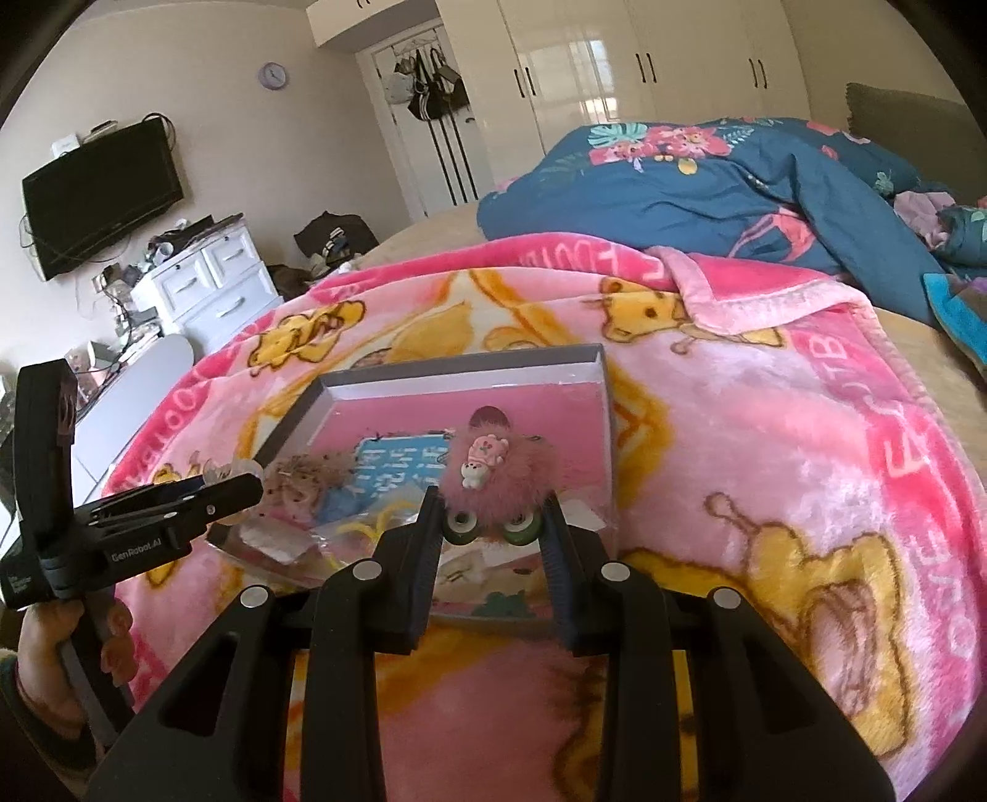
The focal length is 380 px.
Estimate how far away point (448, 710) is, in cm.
14.8
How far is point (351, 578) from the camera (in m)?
0.073
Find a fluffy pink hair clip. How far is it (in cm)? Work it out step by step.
Location: (498, 480)
Endpoints: (445, 468), (548, 494)
Size in the image = √((548 − 445)² + (494 − 468)²) = 106 px
Physical size ≈ 3.3 cm
Distance = focal length × physical size ÷ size in the image = 380 × 3.3 ÷ 106 = 11.8 cm
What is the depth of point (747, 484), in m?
0.202
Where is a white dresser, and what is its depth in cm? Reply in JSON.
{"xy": [214, 288], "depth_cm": 116.8}
